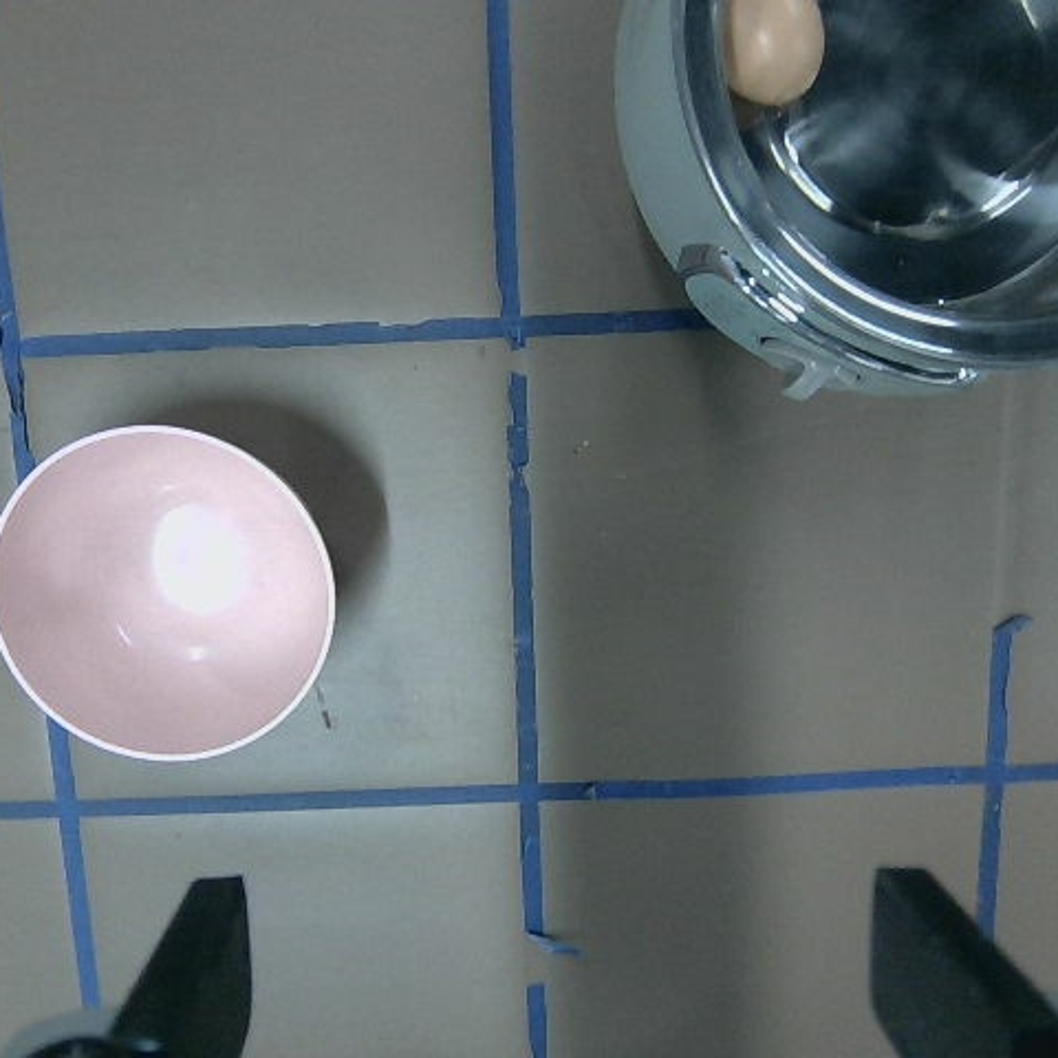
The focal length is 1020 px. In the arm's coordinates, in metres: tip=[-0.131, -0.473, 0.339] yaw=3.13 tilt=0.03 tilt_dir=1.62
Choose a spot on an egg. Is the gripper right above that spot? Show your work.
Egg: at (772, 38)
Going straight down, the gripper lands at: (502, 549)
Gap right in the image ≈ 0.104 m
Gap up in the image ≈ 0.209 m
Image right, in the arm's axes = (cos(yaw), sin(yaw)) = (cos(3.13), sin(3.13)) = (-1.000, 0.012)
Image up, in the arm's axes = (-sin(yaw), cos(yaw)) = (-0.012, -1.000)
Move = gap right · image right + gap up · image up = 0.104 · (-1.000, 0.012) + 0.209 · (-0.012, -1.000) = (-0.107, -0.208) m
New position = tip + move = (-0.131, -0.473) + (-0.107, -0.208) = (-0.238, -0.681) m
Distance to move = √((-0.107)² + (-0.208)²) = 0.234 m
Lined up (within 0.02 m)? 0.234 ≥ 0.02, so no
